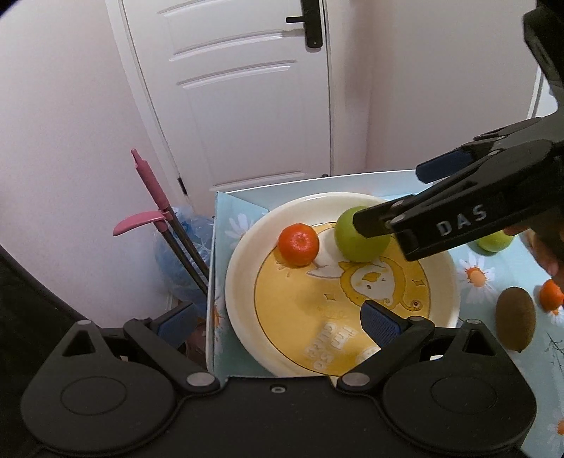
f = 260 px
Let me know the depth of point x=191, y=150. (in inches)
It's roughly 44.2 inches from the lens.
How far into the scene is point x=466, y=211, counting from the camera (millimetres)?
83 millimetres, roughly.
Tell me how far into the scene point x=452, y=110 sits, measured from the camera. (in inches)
Its depth is about 20.0 inches.
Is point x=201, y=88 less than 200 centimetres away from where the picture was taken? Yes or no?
Yes.
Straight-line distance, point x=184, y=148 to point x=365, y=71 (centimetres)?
roughly 88.2 centimetres
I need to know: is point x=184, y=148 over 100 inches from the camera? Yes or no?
No.
